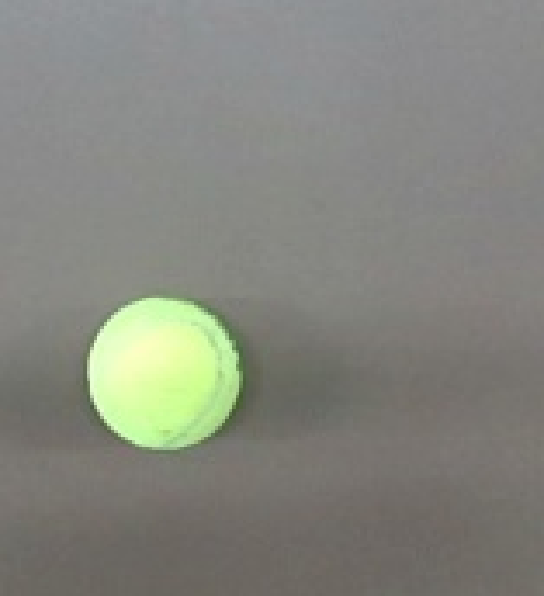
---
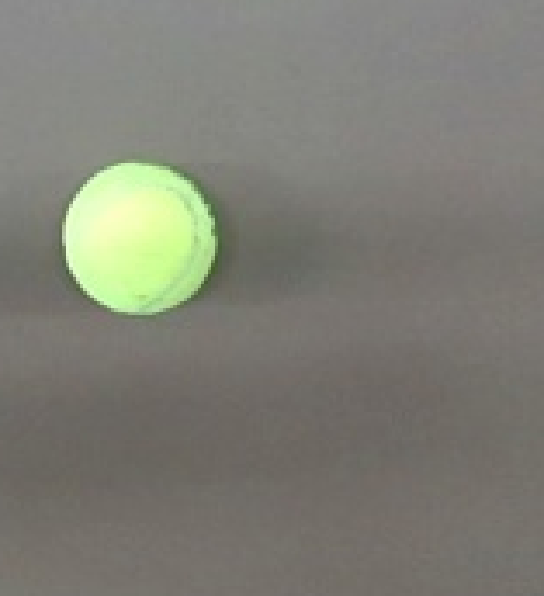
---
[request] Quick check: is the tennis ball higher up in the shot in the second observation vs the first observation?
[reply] yes
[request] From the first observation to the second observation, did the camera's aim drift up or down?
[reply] down
